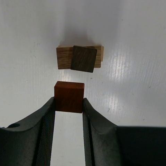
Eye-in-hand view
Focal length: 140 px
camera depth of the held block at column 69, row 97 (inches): 5.5
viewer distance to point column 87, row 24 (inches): 8.7
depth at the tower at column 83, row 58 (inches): 6.6
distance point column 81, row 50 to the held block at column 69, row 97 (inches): 2.4
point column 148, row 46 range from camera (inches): 9.3
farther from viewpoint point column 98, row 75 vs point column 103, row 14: point column 98, row 75
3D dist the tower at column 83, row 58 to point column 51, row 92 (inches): 4.8
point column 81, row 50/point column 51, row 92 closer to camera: point column 81, row 50
